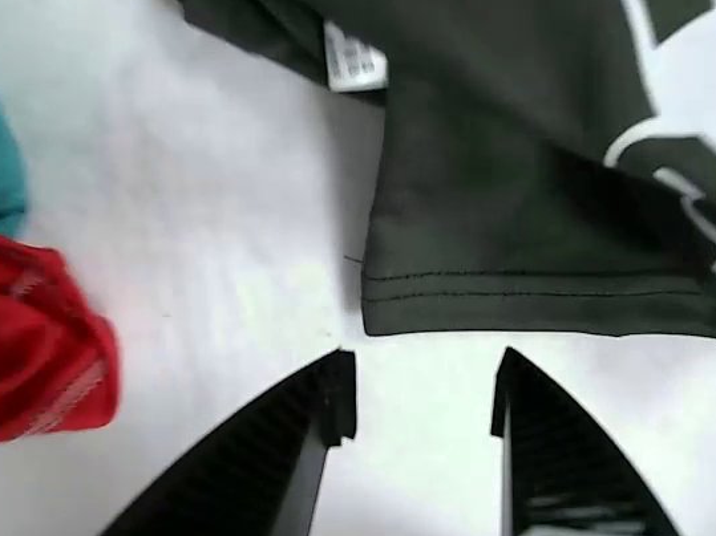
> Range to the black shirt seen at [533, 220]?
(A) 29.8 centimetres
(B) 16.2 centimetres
(B) 16.2 centimetres
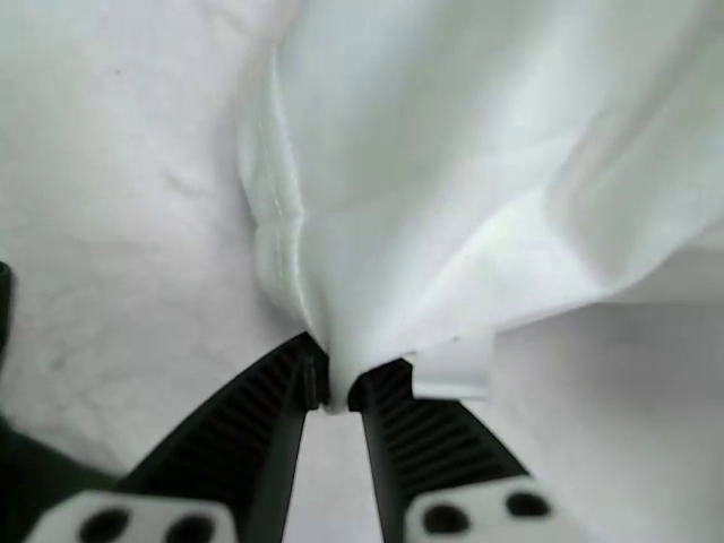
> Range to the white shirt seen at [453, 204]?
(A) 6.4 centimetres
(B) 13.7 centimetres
(B) 13.7 centimetres
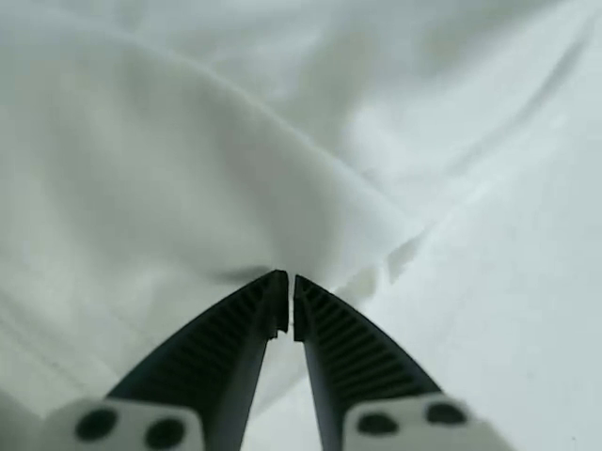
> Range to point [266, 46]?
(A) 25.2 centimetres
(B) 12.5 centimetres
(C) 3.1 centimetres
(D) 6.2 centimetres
(B) 12.5 centimetres
